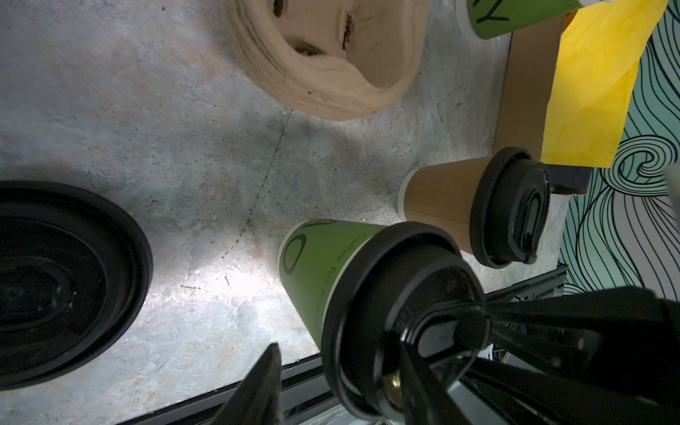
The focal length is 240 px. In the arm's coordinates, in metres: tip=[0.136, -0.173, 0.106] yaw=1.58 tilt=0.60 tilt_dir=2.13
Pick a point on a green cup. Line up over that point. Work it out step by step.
Green cup: at (323, 268)
Spot straight below the gripper: (332, 356)
Offset right in the picture ≈ 0.007 m, after correcting for the viewing angle (in raw pixels, the point is left of the landing spot)
Offset up in the picture ≈ 0.027 m
Picture right, in the arm's axes = (cos(yaw), sin(yaw)) = (cos(1.58), sin(1.58)) = (-0.009, 1.000)
Picture up, in the arm's axes = (-sin(yaw), cos(yaw)) = (-1.000, -0.009)
Move = offset right × picture right + offset up × picture up = 0.007 × (-0.009, 1.000) + 0.027 × (-1.000, -0.009) = (-0.027, 0.007) m
Target = tip + move = (0.136, -0.173) + (-0.027, 0.007) = (0.109, -0.166) m
Distance to move = √((-0.027)² + 0.007²) = 0.028 m
Lined up before moving (within 0.02 m)? 0.028 ≥ 0.02, so no
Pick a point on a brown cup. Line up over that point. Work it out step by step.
Brown cup: at (441, 199)
Spot straight below the gripper: (332, 356)
Offset right in the picture ≈ 0.133 m
Offset up in the picture ≈ 0.048 m
Picture right, in the arm's axes = (cos(yaw), sin(yaw)) = (cos(1.58), sin(1.58)) = (-0.009, 1.000)
Picture up, in the arm's axes = (-sin(yaw), cos(yaw)) = (-1.000, -0.009)
Move = offset right × picture right + offset up × picture up = 0.133 × (-0.009, 1.000) + 0.048 × (-1.000, -0.009) = (-0.049, 0.133) m
Target = tip + move = (0.136, -0.173) + (-0.049, 0.133) = (0.087, -0.040) m
Distance to move = √((-0.049)² + 0.133²) = 0.142 m
Lined up before moving (within 0.02 m)? 0.142 ≥ 0.02, so no
